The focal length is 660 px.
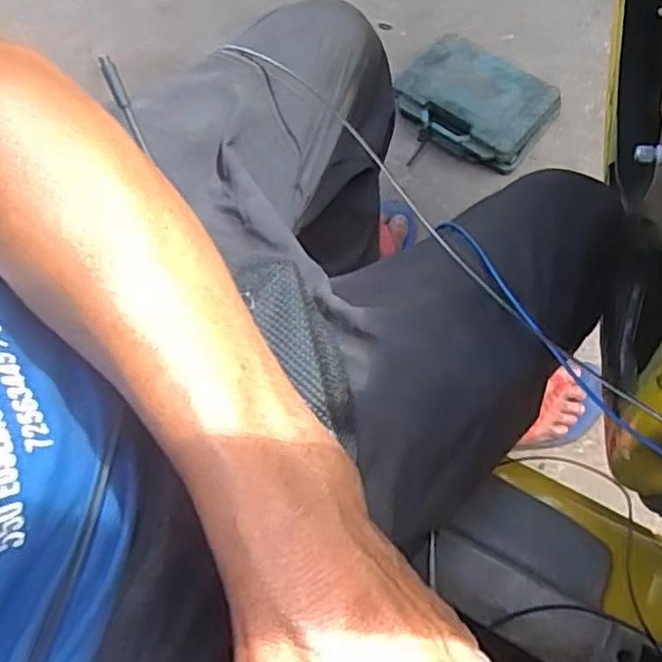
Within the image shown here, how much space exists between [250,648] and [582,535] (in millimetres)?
400

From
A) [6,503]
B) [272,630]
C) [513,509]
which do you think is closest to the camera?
[272,630]

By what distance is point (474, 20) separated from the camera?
1112 millimetres

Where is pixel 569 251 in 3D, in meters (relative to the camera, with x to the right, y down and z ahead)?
(0.189, -0.063, 0.492)

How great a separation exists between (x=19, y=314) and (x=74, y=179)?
8.0 centimetres

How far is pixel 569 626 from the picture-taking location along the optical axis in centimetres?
50.6

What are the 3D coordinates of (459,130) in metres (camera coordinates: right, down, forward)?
(0.207, -0.323, 1.008)

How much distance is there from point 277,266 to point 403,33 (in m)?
0.904

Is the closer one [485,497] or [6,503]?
[6,503]

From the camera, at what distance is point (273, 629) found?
0.237m

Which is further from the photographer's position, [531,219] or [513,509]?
[513,509]

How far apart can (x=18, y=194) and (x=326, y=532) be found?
0.569 ft

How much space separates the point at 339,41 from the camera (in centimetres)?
57.2

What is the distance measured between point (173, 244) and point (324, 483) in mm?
113

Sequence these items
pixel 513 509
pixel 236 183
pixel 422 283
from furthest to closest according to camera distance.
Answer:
pixel 513 509
pixel 236 183
pixel 422 283

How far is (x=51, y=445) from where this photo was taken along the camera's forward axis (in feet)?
1.025

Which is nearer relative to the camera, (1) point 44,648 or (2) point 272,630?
(2) point 272,630

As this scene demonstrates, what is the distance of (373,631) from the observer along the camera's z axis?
238 mm

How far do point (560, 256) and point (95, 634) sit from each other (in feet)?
1.207

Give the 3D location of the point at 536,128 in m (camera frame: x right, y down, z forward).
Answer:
(0.327, -0.324, 0.977)

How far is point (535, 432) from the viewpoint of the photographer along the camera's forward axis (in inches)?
33.83

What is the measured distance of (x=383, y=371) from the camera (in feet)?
1.335

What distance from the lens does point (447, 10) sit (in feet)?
3.697
